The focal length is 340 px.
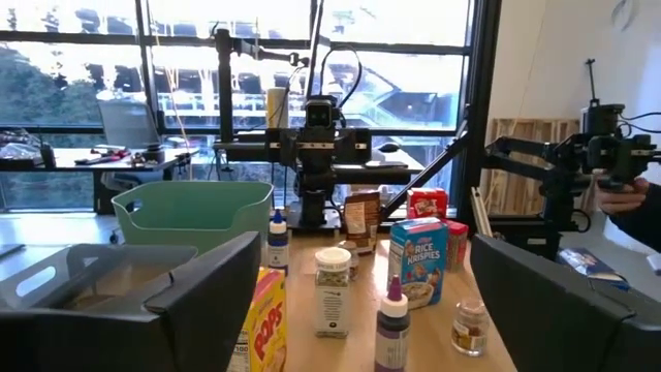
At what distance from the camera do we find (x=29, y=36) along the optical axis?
300.3cm

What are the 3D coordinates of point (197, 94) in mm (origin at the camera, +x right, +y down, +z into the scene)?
(-1311, -919, 3218)

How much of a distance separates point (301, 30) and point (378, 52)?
80.2 cm

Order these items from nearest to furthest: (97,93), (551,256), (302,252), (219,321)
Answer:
(219,321)
(302,252)
(551,256)
(97,93)

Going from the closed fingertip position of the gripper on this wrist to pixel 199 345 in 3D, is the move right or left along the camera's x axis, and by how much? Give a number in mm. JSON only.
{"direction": "left", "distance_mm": 38}

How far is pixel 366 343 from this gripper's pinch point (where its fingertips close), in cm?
36.1

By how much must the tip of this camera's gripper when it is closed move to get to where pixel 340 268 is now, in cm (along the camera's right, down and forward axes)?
(-0.2, 7.6, 29.8)

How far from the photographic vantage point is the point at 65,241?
2.74m

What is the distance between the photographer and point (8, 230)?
291.1 cm

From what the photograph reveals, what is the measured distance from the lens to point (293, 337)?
431mm

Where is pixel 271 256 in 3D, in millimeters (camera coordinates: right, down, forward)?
(-106, 114, 571)

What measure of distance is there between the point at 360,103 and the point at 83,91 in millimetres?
2653

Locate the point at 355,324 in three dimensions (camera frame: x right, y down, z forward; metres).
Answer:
(0.031, 0.186, 0.460)

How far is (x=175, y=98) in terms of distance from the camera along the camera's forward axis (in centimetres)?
320.4

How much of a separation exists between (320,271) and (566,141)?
739 millimetres

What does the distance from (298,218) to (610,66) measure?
389.8cm

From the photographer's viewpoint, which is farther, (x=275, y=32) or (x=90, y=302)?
(x=275, y=32)

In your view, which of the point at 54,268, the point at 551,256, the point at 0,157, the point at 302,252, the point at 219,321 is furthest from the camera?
the point at 0,157

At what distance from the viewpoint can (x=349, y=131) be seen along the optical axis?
61.2 centimetres

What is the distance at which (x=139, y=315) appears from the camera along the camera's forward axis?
5.7cm

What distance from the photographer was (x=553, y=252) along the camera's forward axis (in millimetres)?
812

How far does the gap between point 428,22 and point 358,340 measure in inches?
141.02

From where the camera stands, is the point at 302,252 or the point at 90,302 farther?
the point at 302,252

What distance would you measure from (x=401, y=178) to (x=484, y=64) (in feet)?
1.99

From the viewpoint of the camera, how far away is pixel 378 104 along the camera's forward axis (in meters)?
3.48

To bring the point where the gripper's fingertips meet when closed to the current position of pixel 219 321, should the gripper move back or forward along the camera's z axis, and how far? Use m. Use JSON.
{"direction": "back", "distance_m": 0.031}

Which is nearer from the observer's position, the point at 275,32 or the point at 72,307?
the point at 72,307
